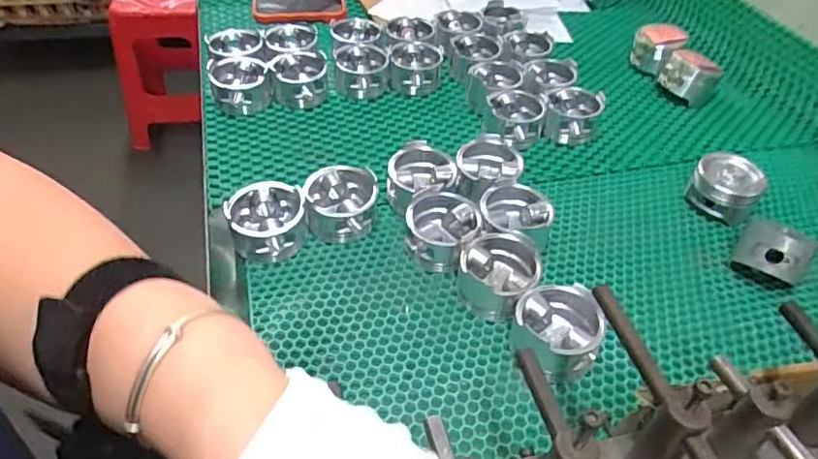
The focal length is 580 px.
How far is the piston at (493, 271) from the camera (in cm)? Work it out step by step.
Edges: (499, 232), (499, 322)
True span ≈ 9.0 cm
Apparent span = 322 - 232 = 90 px
Depth = focal length * true span / apparent span = 580 * 9.0 / 90 = 58.0 cm
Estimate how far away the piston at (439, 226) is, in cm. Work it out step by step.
Edges: (443, 191), (443, 272)
True span ≈ 8.8 cm
Apparent span = 272 - 191 = 81 px
Depth = focal length * true span / apparent span = 580 * 8.8 / 81 = 63.0 cm
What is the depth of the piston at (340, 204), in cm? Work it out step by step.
Edges: (340, 165), (340, 242)
True span ≈ 8.6 cm
Apparent span = 242 - 165 = 77 px
Depth = focal length * true span / apparent span = 580 * 8.6 / 77 = 64.8 cm
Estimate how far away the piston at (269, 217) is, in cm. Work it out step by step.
Edges: (223, 215), (305, 215)
True span ≈ 8.7 cm
Apparent span = 305 - 223 = 82 px
Depth = focal length * true span / apparent span = 580 * 8.7 / 82 = 61.5 cm
